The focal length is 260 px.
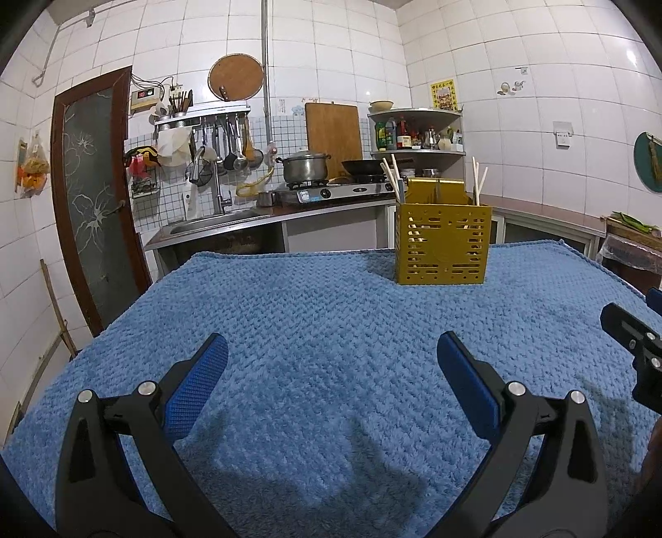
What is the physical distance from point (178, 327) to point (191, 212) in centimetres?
123.0

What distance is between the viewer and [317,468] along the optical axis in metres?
0.13

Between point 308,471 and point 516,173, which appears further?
point 516,173

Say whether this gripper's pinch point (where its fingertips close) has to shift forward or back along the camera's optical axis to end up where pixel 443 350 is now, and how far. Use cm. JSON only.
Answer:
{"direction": "back", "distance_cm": 2.9}

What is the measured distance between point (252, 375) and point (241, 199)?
1407 millimetres

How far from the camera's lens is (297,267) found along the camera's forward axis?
1.597 feet

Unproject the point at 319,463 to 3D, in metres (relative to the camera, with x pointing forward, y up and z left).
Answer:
(0.137, -0.138, 0.008)

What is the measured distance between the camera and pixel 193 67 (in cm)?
105.8

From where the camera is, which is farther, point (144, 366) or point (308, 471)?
point (144, 366)

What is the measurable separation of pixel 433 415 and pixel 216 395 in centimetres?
18.9

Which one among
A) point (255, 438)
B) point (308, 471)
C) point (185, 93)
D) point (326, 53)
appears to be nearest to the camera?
point (308, 471)

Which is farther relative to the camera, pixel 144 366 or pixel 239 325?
pixel 239 325

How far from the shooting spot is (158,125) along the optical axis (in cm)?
102.2

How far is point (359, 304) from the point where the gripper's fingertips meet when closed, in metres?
0.22

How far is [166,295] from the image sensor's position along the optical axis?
1.249 ft

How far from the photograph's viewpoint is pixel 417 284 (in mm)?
388

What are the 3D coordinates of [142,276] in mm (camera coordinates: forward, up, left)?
(1286, -77, 1177)

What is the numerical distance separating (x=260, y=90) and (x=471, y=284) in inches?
64.17

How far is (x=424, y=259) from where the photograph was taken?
373 mm

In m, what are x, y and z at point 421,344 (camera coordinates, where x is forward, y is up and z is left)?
(0.252, -0.086, -0.097)

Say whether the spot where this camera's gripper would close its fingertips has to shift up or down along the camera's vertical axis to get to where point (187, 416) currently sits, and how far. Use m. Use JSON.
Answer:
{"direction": "down", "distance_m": 0.018}

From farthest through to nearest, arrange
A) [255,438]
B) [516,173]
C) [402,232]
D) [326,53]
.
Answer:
[326,53]
[516,173]
[402,232]
[255,438]

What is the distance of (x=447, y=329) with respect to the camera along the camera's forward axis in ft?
0.89

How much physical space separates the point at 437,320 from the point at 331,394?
0.16 m

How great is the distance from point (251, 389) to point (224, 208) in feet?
4.33

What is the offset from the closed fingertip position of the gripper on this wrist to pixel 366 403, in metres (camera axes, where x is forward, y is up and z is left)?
(0.058, -0.081, -0.030)

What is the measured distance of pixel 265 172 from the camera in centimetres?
150.2
